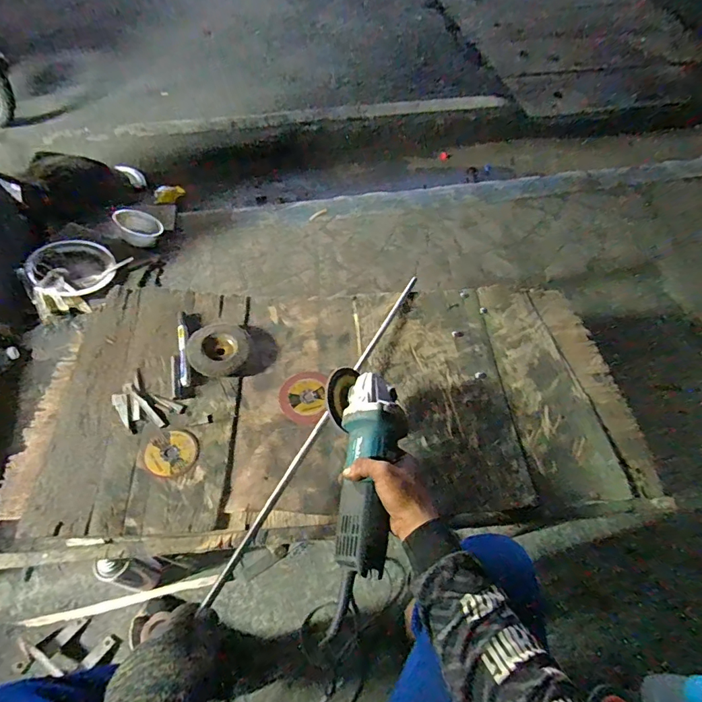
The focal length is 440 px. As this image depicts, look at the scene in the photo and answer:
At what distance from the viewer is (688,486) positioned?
61.2cm

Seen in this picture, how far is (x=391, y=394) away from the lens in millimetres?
593

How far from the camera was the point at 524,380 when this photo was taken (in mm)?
733

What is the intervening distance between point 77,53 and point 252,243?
1.205 m

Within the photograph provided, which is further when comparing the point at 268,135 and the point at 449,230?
the point at 268,135

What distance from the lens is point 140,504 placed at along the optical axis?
59.8 cm

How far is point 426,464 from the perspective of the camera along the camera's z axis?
662 mm

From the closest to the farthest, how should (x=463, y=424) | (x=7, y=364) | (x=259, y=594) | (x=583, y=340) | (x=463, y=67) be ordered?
(x=463, y=424) < (x=583, y=340) < (x=259, y=594) < (x=7, y=364) < (x=463, y=67)

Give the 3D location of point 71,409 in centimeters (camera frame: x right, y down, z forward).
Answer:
(-40.7, 8.6, 65.0)

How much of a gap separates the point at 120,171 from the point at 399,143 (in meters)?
1.141

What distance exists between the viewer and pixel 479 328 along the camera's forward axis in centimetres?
79.3

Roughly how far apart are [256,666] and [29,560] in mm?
472

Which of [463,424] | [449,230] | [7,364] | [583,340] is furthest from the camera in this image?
[449,230]

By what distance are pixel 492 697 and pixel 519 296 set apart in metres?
0.649

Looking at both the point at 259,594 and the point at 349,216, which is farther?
the point at 349,216

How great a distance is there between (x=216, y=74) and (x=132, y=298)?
5.562 feet

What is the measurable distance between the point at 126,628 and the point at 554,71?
8.570 feet

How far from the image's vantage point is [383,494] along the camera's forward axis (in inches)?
19.39

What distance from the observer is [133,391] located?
0.675 m

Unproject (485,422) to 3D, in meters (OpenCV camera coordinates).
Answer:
(0.217, 0.115, 0.692)

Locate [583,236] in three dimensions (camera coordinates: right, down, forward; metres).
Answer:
(0.749, -0.366, 1.400)

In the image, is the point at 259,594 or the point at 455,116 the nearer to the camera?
the point at 259,594

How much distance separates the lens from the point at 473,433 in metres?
0.684
